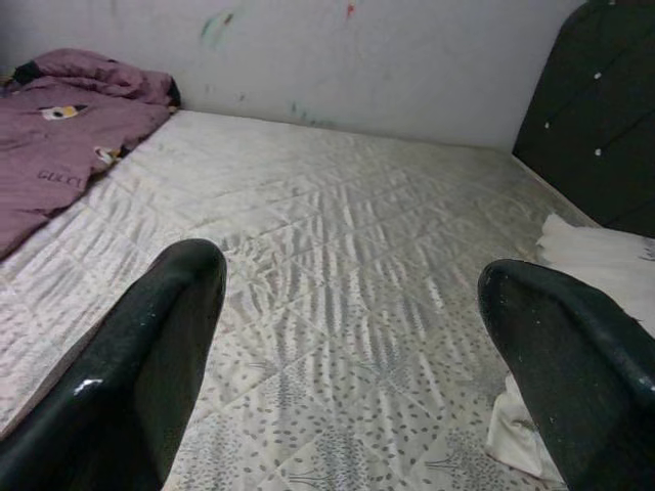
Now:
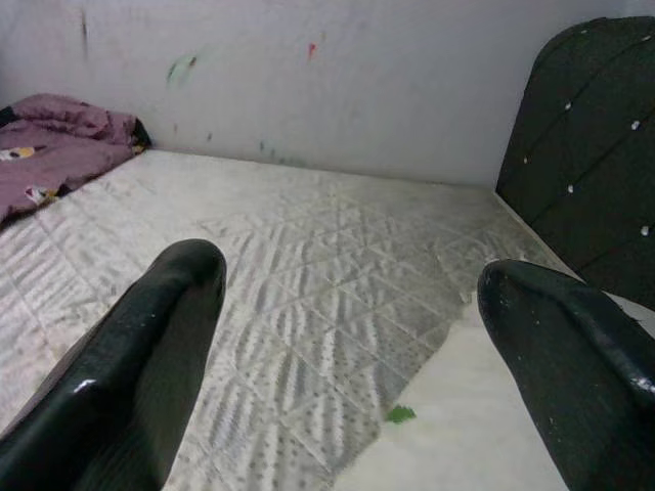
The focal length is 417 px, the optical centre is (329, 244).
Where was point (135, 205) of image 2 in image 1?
[198, 166]
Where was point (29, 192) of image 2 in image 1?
[98, 153]
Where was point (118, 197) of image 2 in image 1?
[177, 158]
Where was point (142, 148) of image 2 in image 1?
[176, 109]
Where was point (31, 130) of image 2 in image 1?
[60, 88]
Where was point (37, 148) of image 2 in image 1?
[78, 108]
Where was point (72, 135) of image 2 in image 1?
[102, 94]
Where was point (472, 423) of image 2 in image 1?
hidden
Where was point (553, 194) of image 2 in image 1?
[578, 157]
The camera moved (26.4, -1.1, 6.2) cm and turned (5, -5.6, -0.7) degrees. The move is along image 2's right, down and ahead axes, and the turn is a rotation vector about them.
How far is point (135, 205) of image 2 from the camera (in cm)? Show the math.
In image 1: (198, 166)
Lens distortion: small
Corrected for the turn = (198, 166) rotated by (-5, 5.6, 0.7) degrees = (244, 203)
Disparity in x = 244 − 135 = 109 px
Pixels from centre = 244 − 329 = -85 px
Depth = (focal length × move right − pixels from centre × move ahead) ÷ disparity = (417 × 26.4 − (-85) × 6.2) ÷ 109 = (11008.8 − (-527)) ÷ 109 = 11535.8 ÷ 109 = 105.8 cm
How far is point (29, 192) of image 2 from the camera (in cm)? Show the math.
In image 1: (98, 153)
Lens distortion: small
Corrected for the turn = (98, 153) rotated by (-5, 5.6, 0.7) degrees = (152, 191)
Disparity in x = 152 − 29 = 123 px
Pixels from centre = 152 − 329 = -177 px
Depth = (focal length × move right − pixels from centre × move ahead) ÷ disparity = (417 × 26.4 − (-177) × 6.2) ÷ 123 = (11008.8 − (-1097.4)) ÷ 123 = 12106.2 ÷ 123 = 98.4 cm
